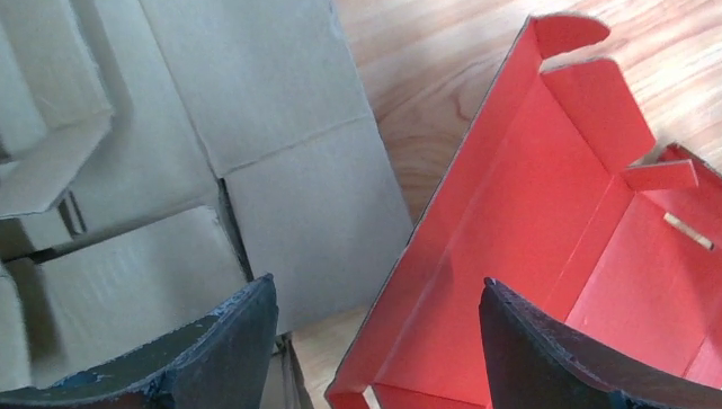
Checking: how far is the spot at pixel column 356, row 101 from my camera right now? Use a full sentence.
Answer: The scene depth at the spot at pixel column 356, row 101 is 166 millimetres.
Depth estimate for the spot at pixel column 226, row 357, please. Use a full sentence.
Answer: The spot at pixel column 226, row 357 appears at a camera distance of 98 millimetres.
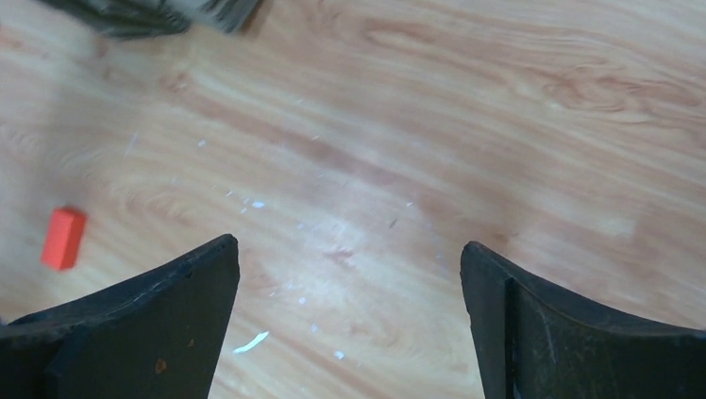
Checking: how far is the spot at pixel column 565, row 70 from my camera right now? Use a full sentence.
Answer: The scene depth at the spot at pixel column 565, row 70 is 245 millimetres.
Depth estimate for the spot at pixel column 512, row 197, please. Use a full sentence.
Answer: The spot at pixel column 512, row 197 appears at a camera distance of 255 millimetres.
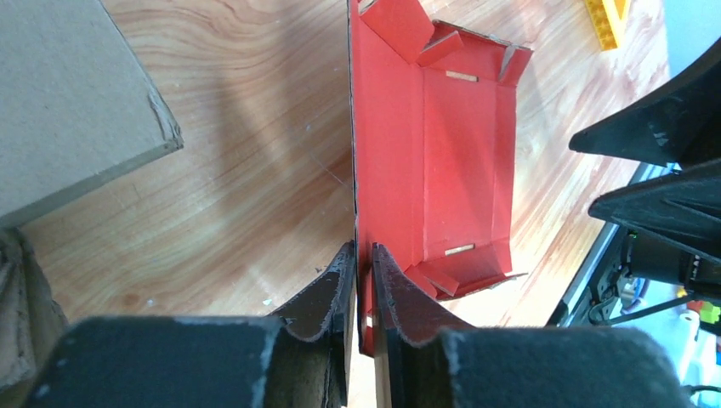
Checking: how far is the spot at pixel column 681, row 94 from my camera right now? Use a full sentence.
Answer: The scene depth at the spot at pixel column 681, row 94 is 238 millimetres.
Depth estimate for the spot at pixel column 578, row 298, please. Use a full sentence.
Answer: The spot at pixel column 578, row 298 appears at a camera distance of 415 millimetres.
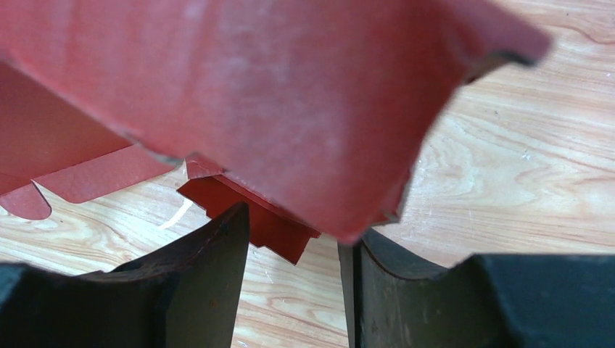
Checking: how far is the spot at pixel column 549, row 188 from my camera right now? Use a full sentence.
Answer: The scene depth at the spot at pixel column 549, row 188 is 156 millimetres.
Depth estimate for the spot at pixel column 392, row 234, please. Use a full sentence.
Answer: The spot at pixel column 392, row 234 appears at a camera distance of 168 millimetres.
